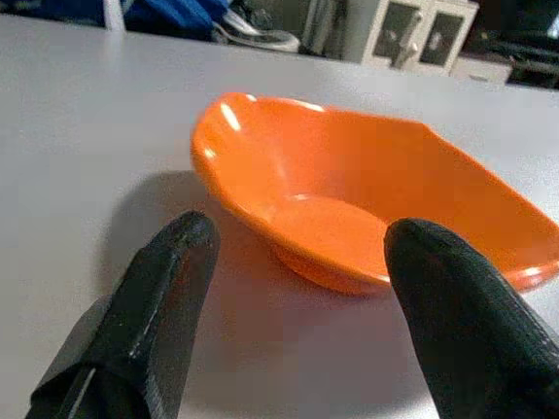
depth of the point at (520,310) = 6.5cm
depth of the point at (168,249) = 7.7cm
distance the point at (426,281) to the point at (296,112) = 21.1cm
